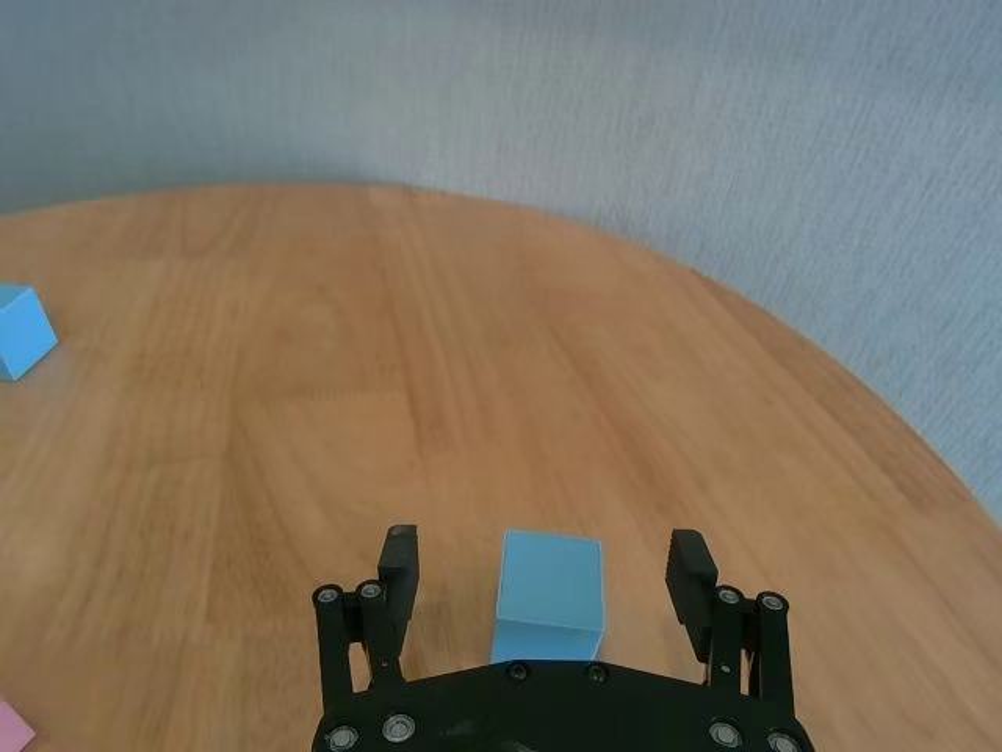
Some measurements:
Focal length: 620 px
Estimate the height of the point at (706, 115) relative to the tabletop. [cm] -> Relative to the tabletop, the height of the point at (706, 115) is 8.1cm.
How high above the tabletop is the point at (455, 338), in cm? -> Measured up from the tabletop, the point at (455, 338) is at 0.0cm.
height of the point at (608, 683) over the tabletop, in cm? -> The point at (608, 683) is 8.4cm above the tabletop.
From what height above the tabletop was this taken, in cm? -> The camera is 18.6cm above the tabletop.
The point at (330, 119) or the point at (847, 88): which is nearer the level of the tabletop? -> Of the point at (330, 119) and the point at (847, 88), the point at (330, 119) is lower.
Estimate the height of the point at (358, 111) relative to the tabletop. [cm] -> Measured up from the tabletop, the point at (358, 111) is at 4.8cm.
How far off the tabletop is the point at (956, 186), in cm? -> Measured up from the tabletop, the point at (956, 186) is at 6.4cm.
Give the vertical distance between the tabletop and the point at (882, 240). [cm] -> Measured up from the tabletop, the point at (882, 240) is at 2.2cm.
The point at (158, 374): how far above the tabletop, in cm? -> Relative to the tabletop, the height of the point at (158, 374) is 0.0cm.
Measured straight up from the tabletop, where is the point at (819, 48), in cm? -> The point at (819, 48) is 12.7cm above the tabletop.
